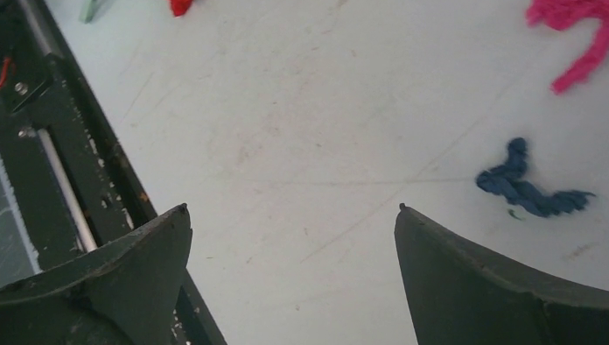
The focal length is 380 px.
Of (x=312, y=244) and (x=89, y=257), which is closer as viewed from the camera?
(x=89, y=257)

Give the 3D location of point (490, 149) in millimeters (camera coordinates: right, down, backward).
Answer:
(144, -18, -294)

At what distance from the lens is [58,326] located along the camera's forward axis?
0.208 feet

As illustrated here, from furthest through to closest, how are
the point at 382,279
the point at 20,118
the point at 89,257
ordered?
the point at 20,118
the point at 382,279
the point at 89,257

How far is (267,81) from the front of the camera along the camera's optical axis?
14.21 inches

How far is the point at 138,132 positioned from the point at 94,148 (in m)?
0.058

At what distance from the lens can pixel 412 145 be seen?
1.021 feet

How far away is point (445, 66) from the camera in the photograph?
315 mm

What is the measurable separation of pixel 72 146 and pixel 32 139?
0.196 feet

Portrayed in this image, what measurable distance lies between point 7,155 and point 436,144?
18.84 inches

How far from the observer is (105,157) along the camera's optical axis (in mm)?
404

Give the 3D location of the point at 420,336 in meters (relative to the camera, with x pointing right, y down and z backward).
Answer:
(0.037, 0.052, -0.120)

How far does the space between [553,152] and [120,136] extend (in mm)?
402

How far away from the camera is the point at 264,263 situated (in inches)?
12.94

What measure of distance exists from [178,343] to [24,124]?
322 millimetres

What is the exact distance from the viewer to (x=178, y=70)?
1.293 ft

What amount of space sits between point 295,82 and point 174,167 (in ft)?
0.479

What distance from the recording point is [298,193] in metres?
0.332

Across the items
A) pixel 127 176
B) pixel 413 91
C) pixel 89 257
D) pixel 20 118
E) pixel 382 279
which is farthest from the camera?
pixel 20 118

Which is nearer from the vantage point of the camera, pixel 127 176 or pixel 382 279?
pixel 382 279

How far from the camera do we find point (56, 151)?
1.383 ft

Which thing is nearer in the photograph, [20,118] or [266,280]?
[266,280]

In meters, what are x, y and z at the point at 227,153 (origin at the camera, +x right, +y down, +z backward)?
(-0.074, -0.018, -0.359)
